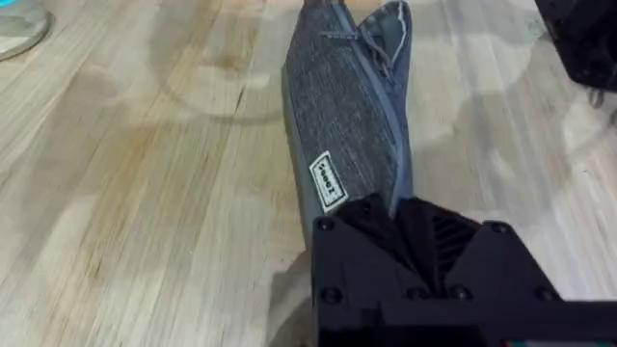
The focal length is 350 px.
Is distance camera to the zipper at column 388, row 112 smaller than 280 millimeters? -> Yes.
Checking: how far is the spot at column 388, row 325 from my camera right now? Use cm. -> Around 8.5 centimeters.
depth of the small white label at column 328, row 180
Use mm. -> Around 228 millimeters.
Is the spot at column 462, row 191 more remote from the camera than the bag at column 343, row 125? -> Yes.
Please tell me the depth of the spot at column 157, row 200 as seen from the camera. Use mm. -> Around 253 millimeters.
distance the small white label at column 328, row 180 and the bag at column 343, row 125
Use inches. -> Around 1.4 inches.
